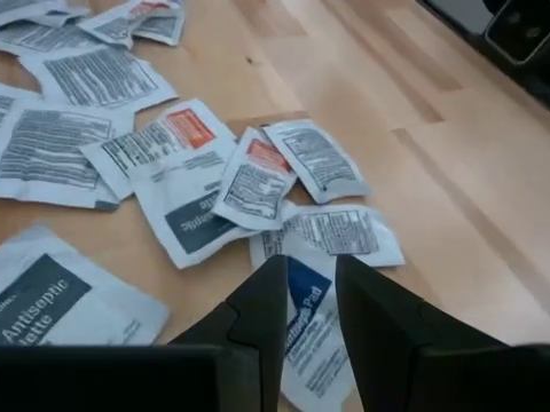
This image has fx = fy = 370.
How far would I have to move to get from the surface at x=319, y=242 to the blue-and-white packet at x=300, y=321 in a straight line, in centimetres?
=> The distance is about 3.3 cm.
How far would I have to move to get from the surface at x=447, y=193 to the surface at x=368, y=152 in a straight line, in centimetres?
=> The distance is about 4.4 cm.
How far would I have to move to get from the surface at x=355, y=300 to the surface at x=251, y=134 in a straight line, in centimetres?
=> The distance is about 11.2 cm.
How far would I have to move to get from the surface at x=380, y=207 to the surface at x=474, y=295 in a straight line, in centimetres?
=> The distance is about 5.2 cm.
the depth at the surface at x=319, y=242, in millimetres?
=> Depth: 143 mm.
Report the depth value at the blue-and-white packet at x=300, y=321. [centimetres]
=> Its depth is about 12.2 cm.
